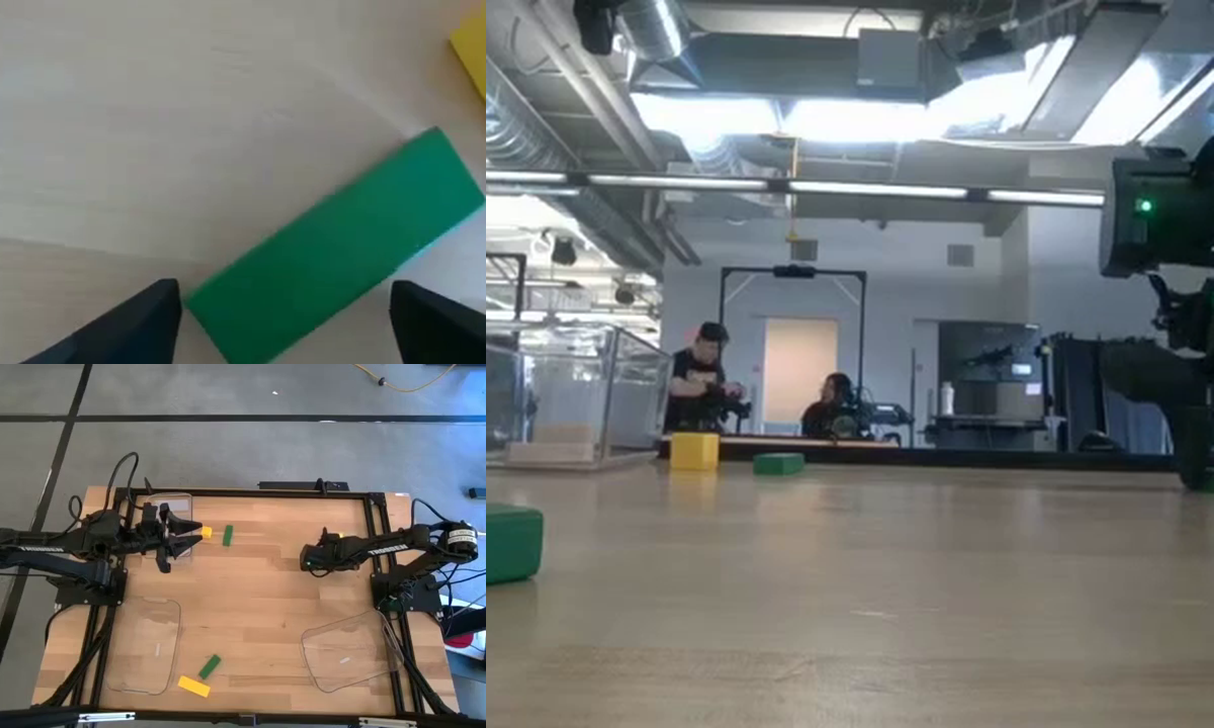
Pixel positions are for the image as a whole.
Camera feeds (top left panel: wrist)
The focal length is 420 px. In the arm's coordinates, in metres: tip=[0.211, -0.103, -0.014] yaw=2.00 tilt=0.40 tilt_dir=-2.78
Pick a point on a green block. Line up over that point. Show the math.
Green block: at (337, 251)
Spot straight below the gripper: (290, 298)
Gap right in the picture ~ 0.011 m
Gap up in the picture ~ 0.012 m
Picture right, in the arm's axes = (cos(yaw), sin(yaw)) = (cos(2.00), sin(2.00)) = (-0.416, 0.909)
Picture up, in the arm's axes = (-sin(yaw), cos(yaw)) = (-0.909, -0.416)
Move = gap right * picture right + gap up * picture up = 0.011 * (-0.416, 0.909) + 0.012 * (-0.909, -0.416) = (-0.015, 0.005) m
New position = tip + move = (0.211, -0.103) + (-0.015, 0.005) = (0.196, -0.098) m
Length of the move = sqrt((-0.015)**2 + 0.005**2) = 0.016 m
Lined up before the move (within 0.02 m)? 0.016 < 0.02, so yes
